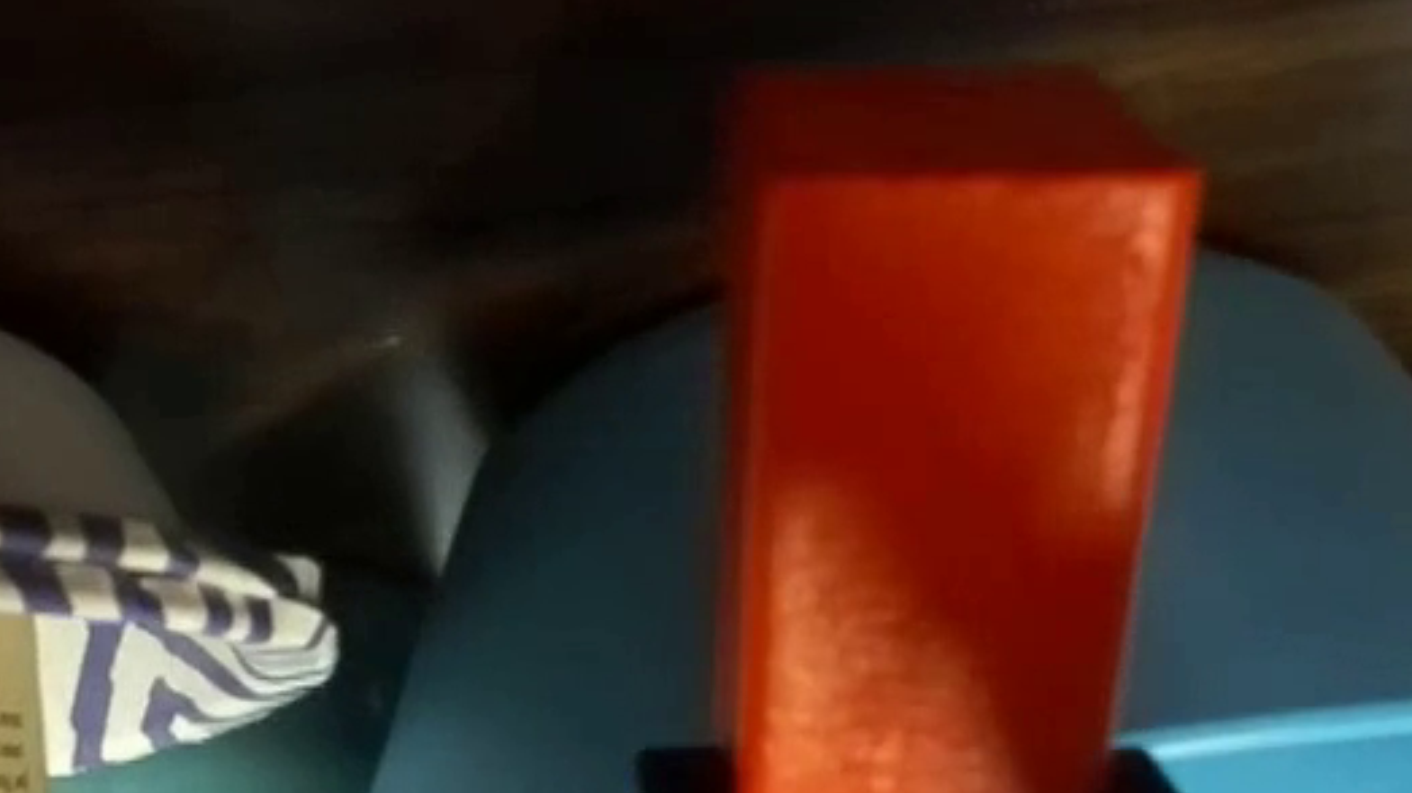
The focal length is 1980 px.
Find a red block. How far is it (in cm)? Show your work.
Position in the image: (962, 211)
Endpoints: (732, 482), (1153, 488)
Apparent size = sqrt((1153 - 732)**2 + (488 - 482)**2) = 421 px
Actual size ~ 3.2 cm
Distance = focal length * actual size / apparent size = 1980 * 3.2 / 421 = 15.0 cm
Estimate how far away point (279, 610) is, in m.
0.205
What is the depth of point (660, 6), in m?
0.169
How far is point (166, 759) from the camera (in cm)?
29.5
